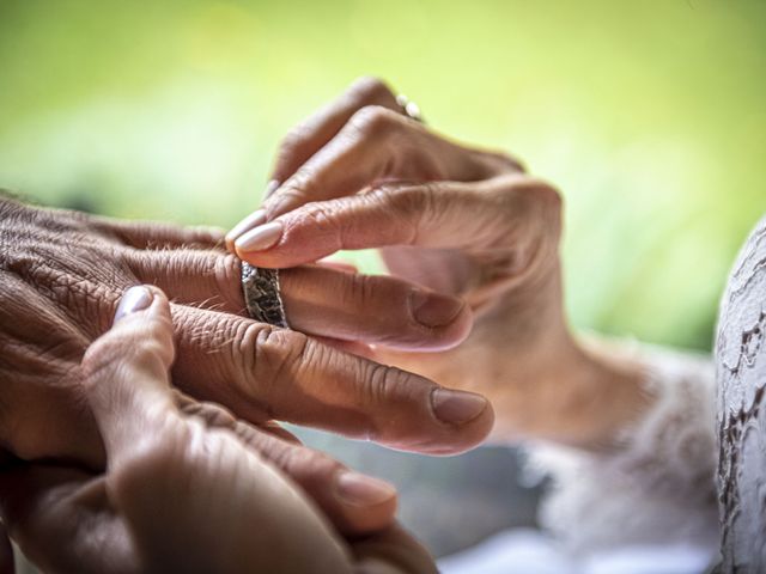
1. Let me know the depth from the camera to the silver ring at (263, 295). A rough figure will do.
About 28 cm
